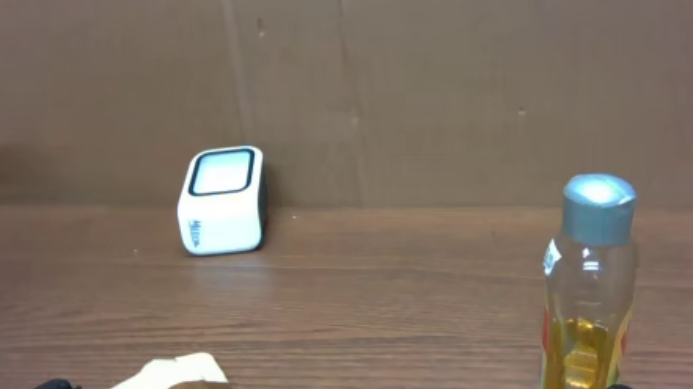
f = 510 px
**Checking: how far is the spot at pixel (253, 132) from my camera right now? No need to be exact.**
Roughly 67 cm

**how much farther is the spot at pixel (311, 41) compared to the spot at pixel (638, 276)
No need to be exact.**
Roughly 16 cm

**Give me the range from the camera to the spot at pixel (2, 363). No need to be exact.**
Roughly 43 cm

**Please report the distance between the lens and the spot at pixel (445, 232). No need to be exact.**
Roughly 57 cm

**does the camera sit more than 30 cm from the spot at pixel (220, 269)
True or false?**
True

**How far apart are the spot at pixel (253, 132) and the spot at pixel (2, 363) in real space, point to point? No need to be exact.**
Roughly 37 cm

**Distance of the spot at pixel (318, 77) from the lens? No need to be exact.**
Roughly 62 cm

